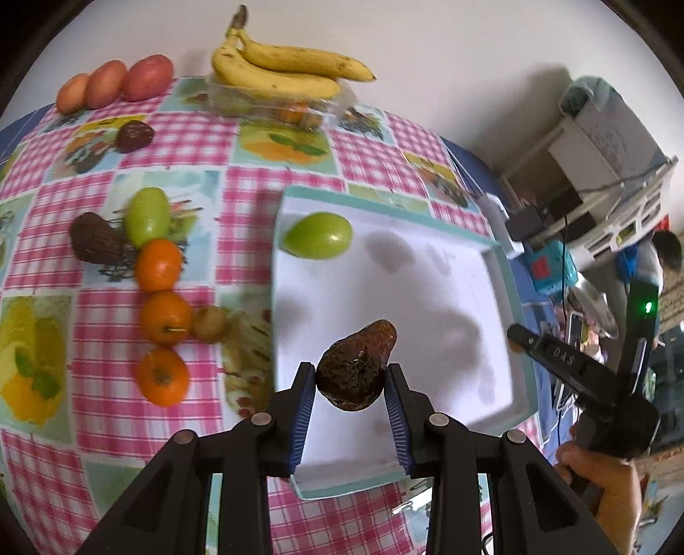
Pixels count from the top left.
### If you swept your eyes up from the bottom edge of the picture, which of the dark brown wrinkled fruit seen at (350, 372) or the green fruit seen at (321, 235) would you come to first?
The dark brown wrinkled fruit

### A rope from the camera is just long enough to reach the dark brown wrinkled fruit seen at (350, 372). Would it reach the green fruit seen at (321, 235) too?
No

